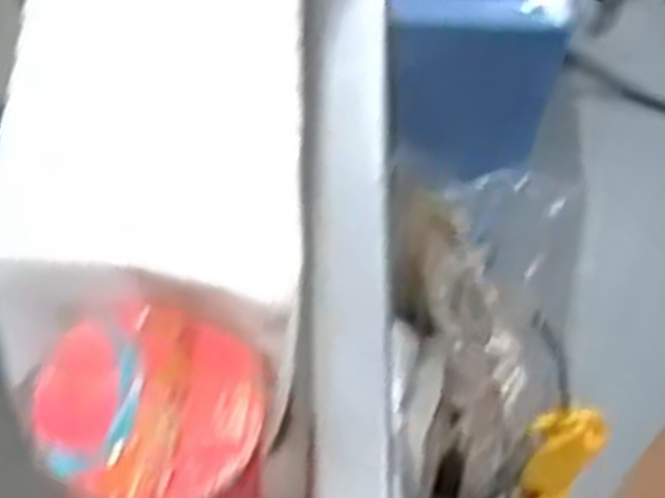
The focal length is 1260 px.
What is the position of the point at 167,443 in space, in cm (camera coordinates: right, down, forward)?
(-5.9, 7.0, 44.4)

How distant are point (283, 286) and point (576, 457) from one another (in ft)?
1.127

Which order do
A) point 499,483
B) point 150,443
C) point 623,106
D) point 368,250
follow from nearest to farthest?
point 150,443 < point 368,250 < point 499,483 < point 623,106

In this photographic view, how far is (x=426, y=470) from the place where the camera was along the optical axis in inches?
35.87

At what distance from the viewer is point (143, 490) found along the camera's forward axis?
1.423 feet

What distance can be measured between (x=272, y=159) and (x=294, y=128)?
0.054 ft

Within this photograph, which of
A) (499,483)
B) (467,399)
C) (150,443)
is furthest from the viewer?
(467,399)

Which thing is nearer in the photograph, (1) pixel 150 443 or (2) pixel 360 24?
(1) pixel 150 443

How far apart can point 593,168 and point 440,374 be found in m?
0.918

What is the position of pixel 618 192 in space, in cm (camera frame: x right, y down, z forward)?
(39.9, -7.9, 177.3)

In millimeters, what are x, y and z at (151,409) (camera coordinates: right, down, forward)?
(-65, 58, 451)

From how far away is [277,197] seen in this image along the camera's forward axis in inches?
18.73

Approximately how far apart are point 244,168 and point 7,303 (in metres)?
0.104

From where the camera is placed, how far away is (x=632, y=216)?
178.2 centimetres

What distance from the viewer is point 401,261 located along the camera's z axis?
2.983 feet

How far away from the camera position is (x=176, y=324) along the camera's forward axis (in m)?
0.470

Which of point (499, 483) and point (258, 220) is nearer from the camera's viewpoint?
point (258, 220)

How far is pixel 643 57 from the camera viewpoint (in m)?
1.713

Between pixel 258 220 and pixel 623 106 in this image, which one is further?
pixel 623 106

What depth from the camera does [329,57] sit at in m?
0.575

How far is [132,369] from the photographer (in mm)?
464

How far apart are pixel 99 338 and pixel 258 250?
70 mm

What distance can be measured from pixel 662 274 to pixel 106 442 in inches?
57.90
